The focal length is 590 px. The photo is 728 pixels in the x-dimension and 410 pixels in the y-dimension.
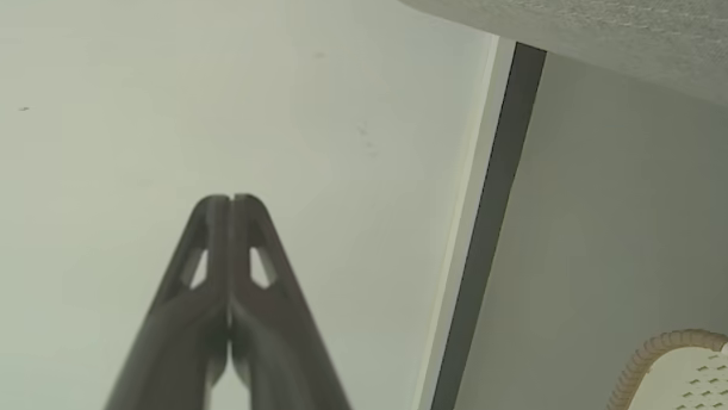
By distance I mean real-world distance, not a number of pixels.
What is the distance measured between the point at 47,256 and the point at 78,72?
23.3cm

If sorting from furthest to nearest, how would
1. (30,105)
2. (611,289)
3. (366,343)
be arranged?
(366,343), (611,289), (30,105)

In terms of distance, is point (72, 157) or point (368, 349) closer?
point (72, 157)

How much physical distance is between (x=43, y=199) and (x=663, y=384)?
0.59 metres

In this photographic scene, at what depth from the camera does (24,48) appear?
1.670 ft

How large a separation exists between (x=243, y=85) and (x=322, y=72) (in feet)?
0.28

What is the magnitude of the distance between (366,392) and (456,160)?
1.274 ft

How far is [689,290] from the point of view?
1.908 ft

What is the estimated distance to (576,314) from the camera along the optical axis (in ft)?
2.36

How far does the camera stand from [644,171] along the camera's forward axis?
614 millimetres

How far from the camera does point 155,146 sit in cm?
60.4

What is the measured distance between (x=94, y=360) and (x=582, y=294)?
0.59m

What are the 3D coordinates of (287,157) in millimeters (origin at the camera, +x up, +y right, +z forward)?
(53, -88, 662)

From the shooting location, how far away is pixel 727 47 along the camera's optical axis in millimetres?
180

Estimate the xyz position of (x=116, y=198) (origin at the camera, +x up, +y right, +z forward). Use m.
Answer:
(0.005, -0.279, 0.622)

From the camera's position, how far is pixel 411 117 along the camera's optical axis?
2.246 ft

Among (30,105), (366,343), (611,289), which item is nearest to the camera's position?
(30,105)

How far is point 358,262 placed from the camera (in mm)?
774

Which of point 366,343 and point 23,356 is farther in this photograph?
point 366,343

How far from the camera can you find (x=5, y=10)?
0.48 m

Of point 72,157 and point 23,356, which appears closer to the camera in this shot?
point 72,157

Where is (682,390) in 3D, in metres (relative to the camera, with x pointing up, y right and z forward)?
(-0.128, 0.218, 0.462)

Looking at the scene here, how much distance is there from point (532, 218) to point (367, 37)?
1.034ft
